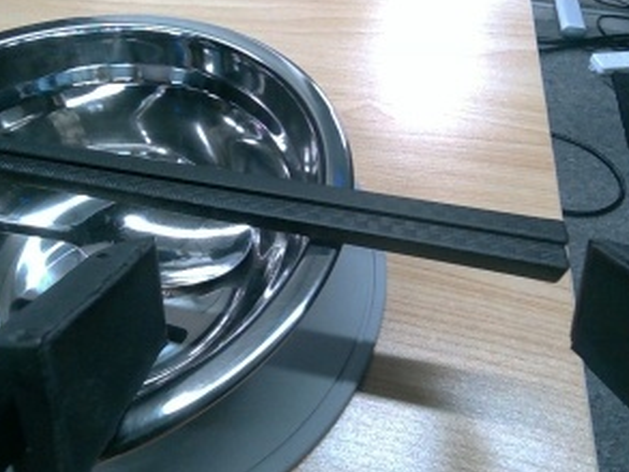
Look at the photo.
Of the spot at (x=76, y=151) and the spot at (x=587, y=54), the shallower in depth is the spot at (x=76, y=151).
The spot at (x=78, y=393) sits 0.062 m from the camera.
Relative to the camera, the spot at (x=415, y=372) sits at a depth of 0.134 m.
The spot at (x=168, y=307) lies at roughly 0.139 m from the camera.
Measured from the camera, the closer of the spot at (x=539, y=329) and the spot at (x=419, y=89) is the spot at (x=539, y=329).
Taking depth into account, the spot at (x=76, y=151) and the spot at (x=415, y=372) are 0.106 m apart.
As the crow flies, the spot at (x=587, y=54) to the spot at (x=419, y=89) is 1.425 m.
